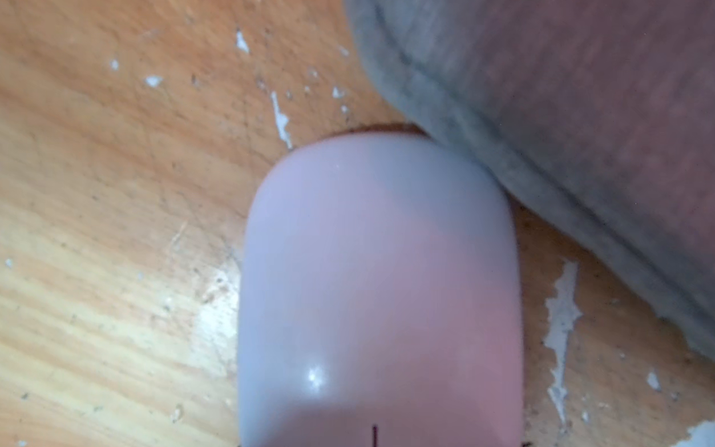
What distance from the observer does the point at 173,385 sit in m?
0.102

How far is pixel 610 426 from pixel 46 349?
5.73 inches

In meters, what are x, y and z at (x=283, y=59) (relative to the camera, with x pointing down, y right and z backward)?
(-0.034, -0.016, -0.090)

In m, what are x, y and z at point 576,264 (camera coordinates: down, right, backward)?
(0.009, 0.052, -0.087)

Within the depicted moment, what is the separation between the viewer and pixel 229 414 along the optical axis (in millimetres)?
101

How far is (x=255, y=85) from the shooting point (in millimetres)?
91

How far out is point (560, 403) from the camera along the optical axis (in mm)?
89

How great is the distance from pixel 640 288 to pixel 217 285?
0.330ft

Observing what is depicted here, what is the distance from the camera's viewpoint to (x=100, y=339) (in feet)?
0.338

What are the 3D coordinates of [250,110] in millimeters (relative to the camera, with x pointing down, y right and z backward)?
(-24, -24, -92)

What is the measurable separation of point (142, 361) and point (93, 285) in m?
0.022

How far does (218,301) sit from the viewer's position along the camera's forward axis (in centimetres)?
9.8

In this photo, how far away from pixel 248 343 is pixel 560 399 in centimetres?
7.5

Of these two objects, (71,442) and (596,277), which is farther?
(71,442)

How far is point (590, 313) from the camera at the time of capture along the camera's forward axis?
0.283 feet

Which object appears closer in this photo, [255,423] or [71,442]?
[255,423]

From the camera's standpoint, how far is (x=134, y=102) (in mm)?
96

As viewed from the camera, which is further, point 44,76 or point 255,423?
point 44,76

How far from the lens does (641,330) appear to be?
0.085 m

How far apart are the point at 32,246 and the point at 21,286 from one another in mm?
11
